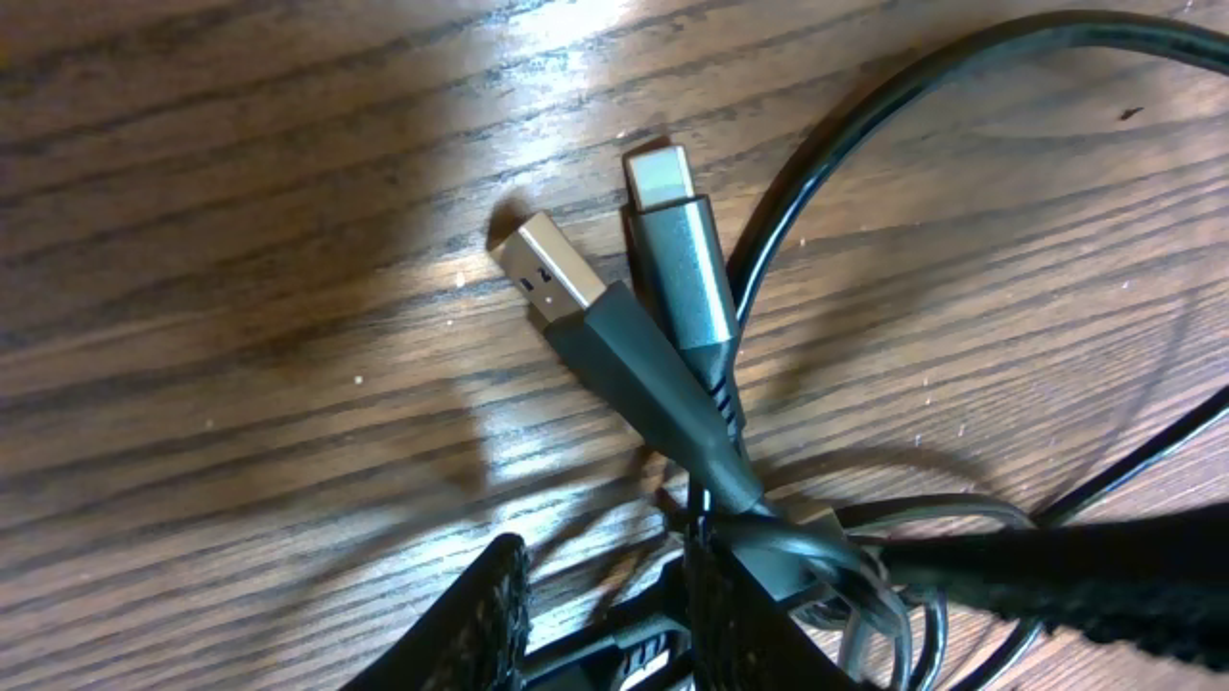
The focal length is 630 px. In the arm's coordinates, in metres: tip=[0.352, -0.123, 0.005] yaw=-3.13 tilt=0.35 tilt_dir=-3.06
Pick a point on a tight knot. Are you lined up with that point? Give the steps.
Tight knot: pixel (701, 482)
Going straight down, the gripper lands at: (579, 505)
Gap right in the image ≈ 0.014 m
Gap up in the image ≈ 0.013 m
Image right, in the arm's axes = (cos(yaw), sin(yaw)) = (cos(-3.13), sin(-3.13)) = (-1.000, -0.012)
Image up, in the arm's axes = (-sin(yaw), cos(yaw)) = (0.012, -1.000)
Move = gap right × image right + gap up × image up = 0.014 × (-1.000, -0.012) + 0.013 × (0.012, -1.000) = (-0.014, -0.013) m
Target = tip + move = (0.352, -0.123) + (-0.014, -0.013) = (0.338, -0.136) m
Length of the move = √((-0.014)² + (-0.013)²) = 0.019 m
Lined up (within 0.02 m)? 0.019 < 0.02, so yes
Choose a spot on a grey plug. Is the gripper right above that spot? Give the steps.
Grey plug: pixel (676, 240)
Going straight down, the gripper lands at: (579, 505)
Gap right in the image ≈ 0.013 m
Gap up in the image ≈ 0.047 m
Image right, in the arm's axes = (cos(yaw), sin(yaw)) = (cos(-3.13), sin(-3.13)) = (-1.000, -0.012)
Image up, in the arm's axes = (-sin(yaw), cos(yaw)) = (0.012, -1.000)
Move = gap right × image right + gap up × image up = 0.013 × (-1.000, -0.012) + 0.047 × (0.012, -1.000) = (-0.012, -0.047) m
Target = tip + move = (0.352, -0.123) + (-0.012, -0.047) = (0.340, -0.170) m
Length of the move = √((-0.012)² + (-0.047)²) = 0.049 m
Lined up (within 0.02 m)? 0.049 ≥ 0.02, so no
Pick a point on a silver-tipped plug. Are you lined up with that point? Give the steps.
Silver-tipped plug: pixel (542, 263)
Going straight down, the gripper lands at: (579, 505)
Gap right in the image ≈ -0.007 m
Gap up in the image ≈ 0.046 m
Image right, in the arm's axes = (cos(yaw), sin(yaw)) = (cos(-3.13), sin(-3.13)) = (-1.000, -0.012)
Image up, in the arm's axes = (-sin(yaw), cos(yaw)) = (0.012, -1.000)
Move = gap right × image right + gap up × image up = -0.007 × (-1.000, -0.012) + 0.046 × (0.012, -1.000) = (0.008, -0.046) m
Target = tip + move = (0.352, -0.123) + (0.008, -0.046) = (0.360, -0.169) m
Length of the move = √(0.008² + (-0.046)²) = 0.047 m
Lined up (within 0.02 m)? 0.047 ≥ 0.02, so no
